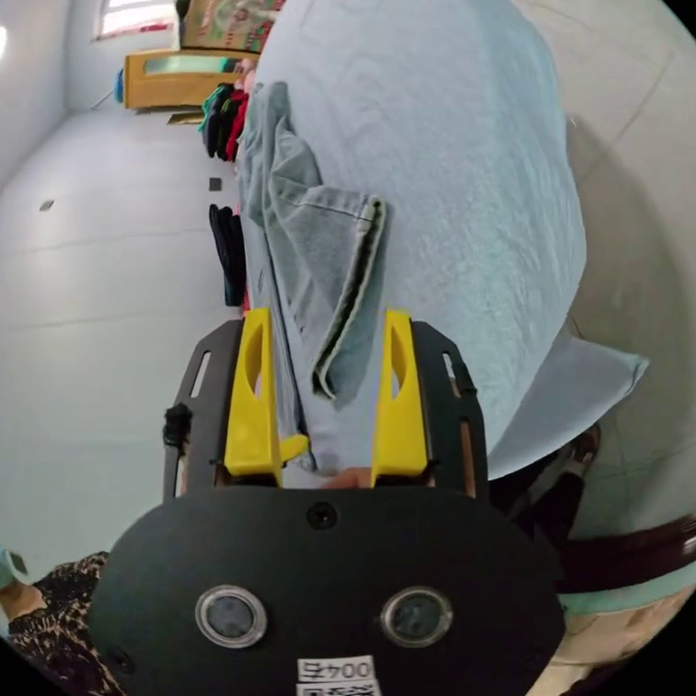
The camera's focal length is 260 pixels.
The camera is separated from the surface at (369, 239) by 23.7 centimetres.
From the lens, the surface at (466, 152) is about 14.4 centimetres away.
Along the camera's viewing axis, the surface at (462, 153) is 14.6 centimetres out.
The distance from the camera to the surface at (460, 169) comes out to 15.2 centimetres.
